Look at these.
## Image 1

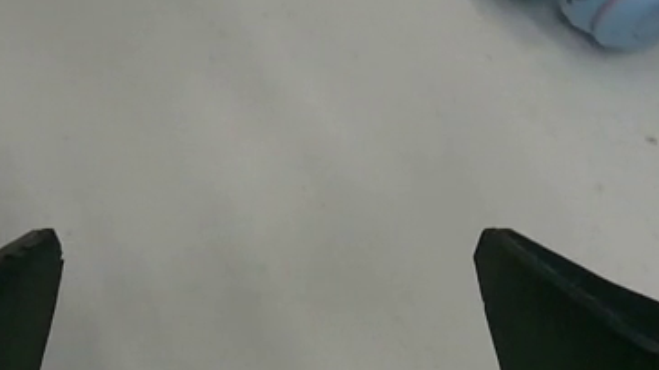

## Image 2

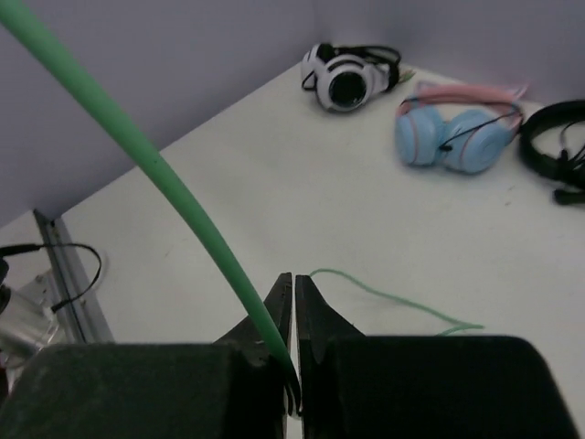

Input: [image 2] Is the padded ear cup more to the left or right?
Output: right
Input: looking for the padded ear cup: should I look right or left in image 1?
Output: right
